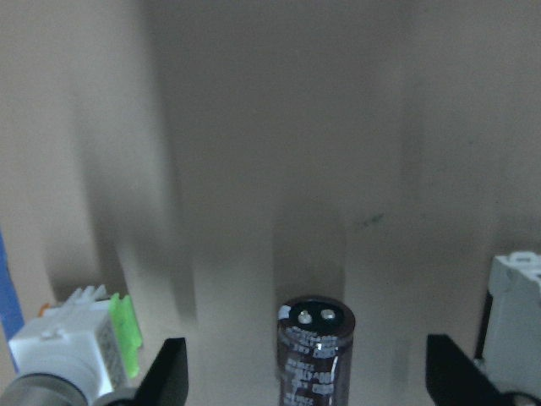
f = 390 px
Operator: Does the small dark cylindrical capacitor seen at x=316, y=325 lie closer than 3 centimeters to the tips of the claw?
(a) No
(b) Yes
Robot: b
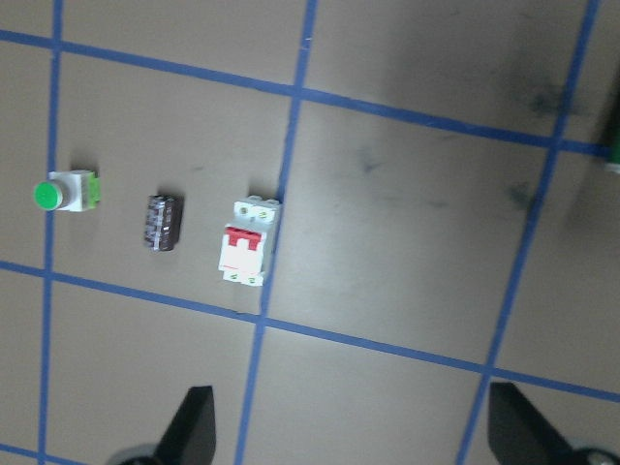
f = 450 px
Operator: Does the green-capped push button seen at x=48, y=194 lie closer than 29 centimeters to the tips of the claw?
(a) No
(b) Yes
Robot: a
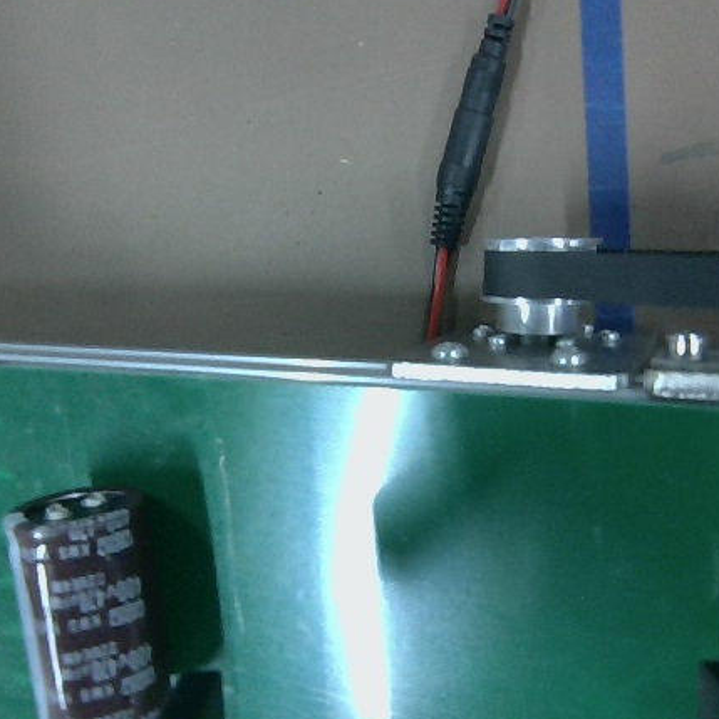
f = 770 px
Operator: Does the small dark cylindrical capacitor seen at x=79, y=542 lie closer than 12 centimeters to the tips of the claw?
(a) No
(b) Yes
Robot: b
